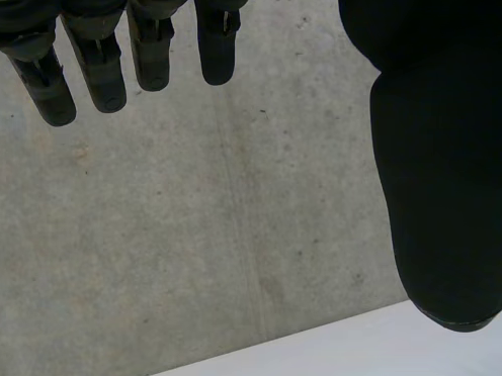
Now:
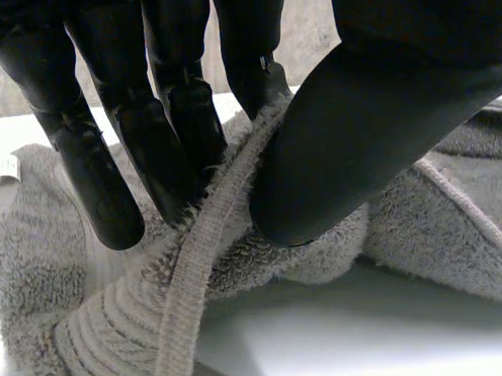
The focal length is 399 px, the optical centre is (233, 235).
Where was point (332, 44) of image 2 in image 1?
[365, 280]
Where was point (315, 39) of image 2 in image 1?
[349, 280]
